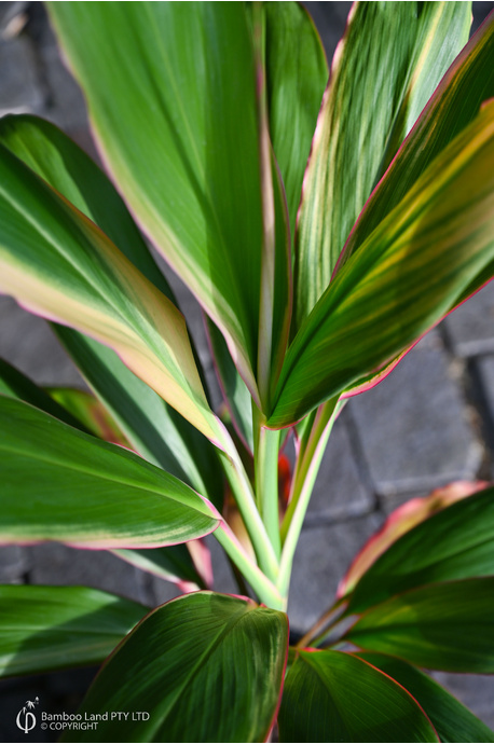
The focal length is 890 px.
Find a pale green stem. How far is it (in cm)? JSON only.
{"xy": [303, 490], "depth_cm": 48.1}
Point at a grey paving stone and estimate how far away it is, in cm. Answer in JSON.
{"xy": [416, 427], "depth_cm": 87.0}
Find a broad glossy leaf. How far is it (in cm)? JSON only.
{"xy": [146, 416], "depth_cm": 51.5}
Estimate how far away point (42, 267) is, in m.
0.391
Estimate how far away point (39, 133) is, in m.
0.477
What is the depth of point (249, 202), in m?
0.404
